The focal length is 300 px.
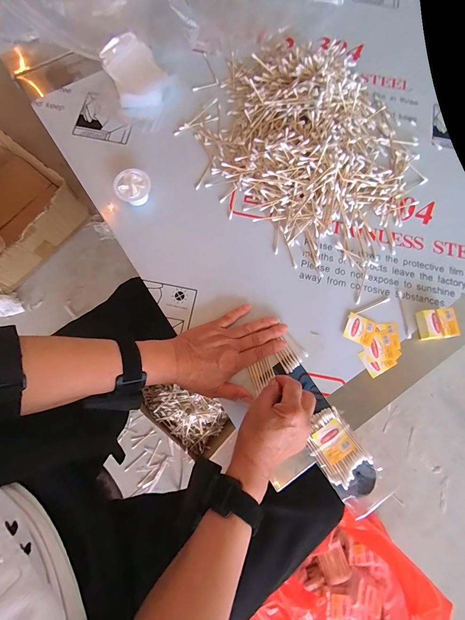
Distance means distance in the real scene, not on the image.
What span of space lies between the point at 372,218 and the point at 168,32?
0.487 m

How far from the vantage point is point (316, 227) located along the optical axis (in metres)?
0.464

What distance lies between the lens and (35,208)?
936mm

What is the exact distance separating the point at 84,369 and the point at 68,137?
16.31 inches

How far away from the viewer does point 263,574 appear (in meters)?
0.359

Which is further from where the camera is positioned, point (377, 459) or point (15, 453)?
point (377, 459)

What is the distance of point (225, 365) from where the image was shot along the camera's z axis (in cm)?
39.0

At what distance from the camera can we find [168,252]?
45.8cm

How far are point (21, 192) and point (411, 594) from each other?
54.18 inches

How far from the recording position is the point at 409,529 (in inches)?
30.78

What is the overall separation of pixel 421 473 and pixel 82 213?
47.83 inches

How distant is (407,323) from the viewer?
1.447 ft

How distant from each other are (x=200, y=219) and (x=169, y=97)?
229 millimetres

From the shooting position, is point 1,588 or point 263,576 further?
point 263,576

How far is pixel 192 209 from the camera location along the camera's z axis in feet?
1.560

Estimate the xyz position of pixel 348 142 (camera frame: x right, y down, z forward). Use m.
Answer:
(0.181, -0.262, 0.468)

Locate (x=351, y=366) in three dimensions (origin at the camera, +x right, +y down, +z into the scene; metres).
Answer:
(0.169, 0.081, 0.426)

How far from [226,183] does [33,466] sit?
46.5 centimetres

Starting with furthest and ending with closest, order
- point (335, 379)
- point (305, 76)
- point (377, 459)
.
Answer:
point (377, 459), point (305, 76), point (335, 379)

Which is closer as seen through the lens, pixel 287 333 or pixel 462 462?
pixel 287 333

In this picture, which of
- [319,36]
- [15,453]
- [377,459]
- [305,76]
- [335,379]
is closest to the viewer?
[15,453]

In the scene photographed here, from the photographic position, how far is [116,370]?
324 millimetres

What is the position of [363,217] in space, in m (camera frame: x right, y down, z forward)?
(0.208, -0.148, 0.475)
